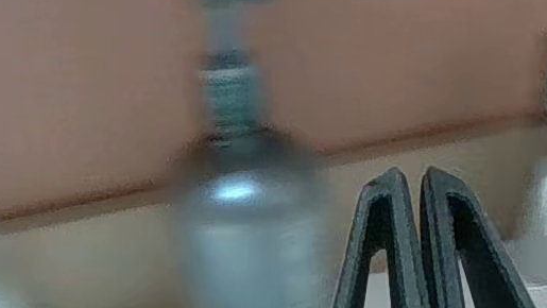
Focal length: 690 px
(1) Tell me the distance from the camera to the surface at (373, 83). Report lengths in mm.
Solution: 395 millimetres.
(2) Am I right that the surface at (66, 82) is closer to the camera than the surface at (480, 139), or not? (Y/N)
Solution: Y.
(3) Estimate the real-world distance between the surface at (373, 83) and the surface at (273, 205). Report lengths in mm.
Solution: 109 millimetres.
(4) Find the depth of the surface at (469, 156). Report lengths in mm.
Solution: 423 millimetres.
(5) How far into the scene is the surface at (142, 304), counting from the camera (mm)?
Solution: 421 millimetres.
(6) Give me the range from the camera to the surface at (273, 205). Report lengths in mm.
Solution: 329 millimetres.
